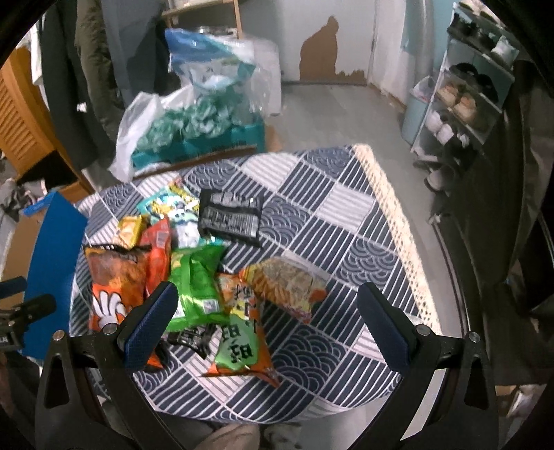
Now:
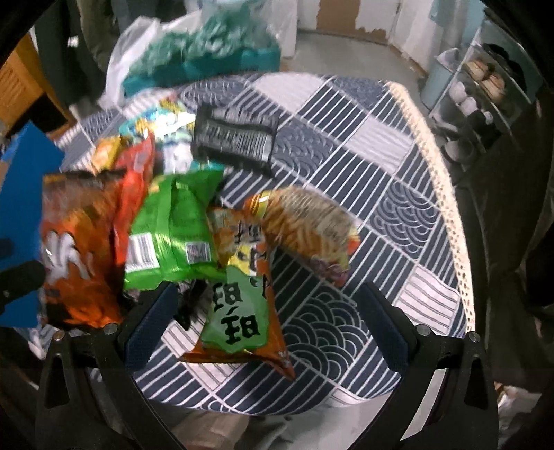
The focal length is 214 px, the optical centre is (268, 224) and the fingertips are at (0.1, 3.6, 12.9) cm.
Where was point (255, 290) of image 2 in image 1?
[248, 328]
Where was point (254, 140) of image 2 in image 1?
[244, 220]
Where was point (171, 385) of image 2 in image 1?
[191, 401]
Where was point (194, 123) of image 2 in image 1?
[198, 206]
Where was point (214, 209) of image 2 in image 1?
[219, 275]
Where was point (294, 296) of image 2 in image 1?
[280, 333]
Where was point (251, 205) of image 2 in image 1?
[243, 274]
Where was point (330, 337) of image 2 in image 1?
[309, 361]
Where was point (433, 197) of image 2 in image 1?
[392, 245]
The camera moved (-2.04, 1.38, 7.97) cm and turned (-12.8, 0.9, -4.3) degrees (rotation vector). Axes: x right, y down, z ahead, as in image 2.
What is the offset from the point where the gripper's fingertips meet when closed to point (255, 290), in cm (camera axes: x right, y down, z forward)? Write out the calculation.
Same point in image 1: (248, 328)
Lens distortion: too large to triangulate
Depth by eye ≈ 13.3 cm
Right of the camera ≈ -0.8 cm
Down from the camera ≈ 4.3 cm
From the fingertips = (right, down, depth) - fingertips = (-0.8, 4.3, 13.3) - (0.1, 3.6, 12.9) = (-0.9, 0.7, 0.4) cm
Between the fingers? yes
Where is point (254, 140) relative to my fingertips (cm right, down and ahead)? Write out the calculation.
Same point in image 1: (244, 220)
Lens distortion: too large to triangulate
Depth by eye ≈ 21.3 cm
Right of the camera ≈ -1.4 cm
Down from the camera ≈ -8.8 cm
From the fingertips = (right, down, depth) - fingertips = (-1.4, -8.8, 21.3) - (0.1, 3.6, 12.9) = (-1.5, -12.4, 8.4) cm
Between the fingers? no
